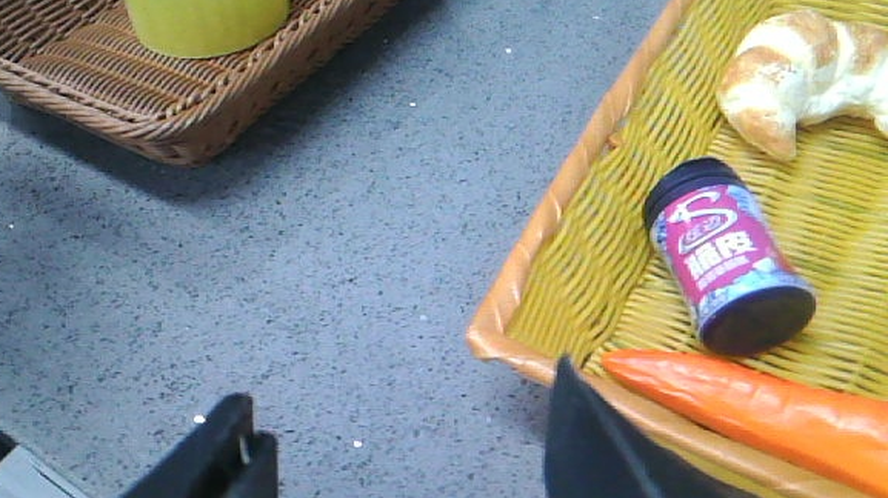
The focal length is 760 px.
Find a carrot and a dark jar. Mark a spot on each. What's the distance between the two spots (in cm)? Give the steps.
Carrot: pixel (828, 431), depth ≈ 27.6 cm
Dark jar: pixel (750, 300), depth ≈ 30.3 cm
Difference across the image ≈ 4.7 cm
Depth difference = 30.3 − 27.6 = 2.7 cm
Distance = √(difference across the image² + depth difference²) = √(4.7² + 2.7²) = 5.4 cm
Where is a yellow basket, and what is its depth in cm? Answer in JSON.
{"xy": [582, 291], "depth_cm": 33.3}
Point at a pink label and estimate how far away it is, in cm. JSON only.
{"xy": [714, 231], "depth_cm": 32.6}
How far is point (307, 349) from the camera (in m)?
0.364
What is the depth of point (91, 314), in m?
0.387
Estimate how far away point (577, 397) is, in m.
0.104
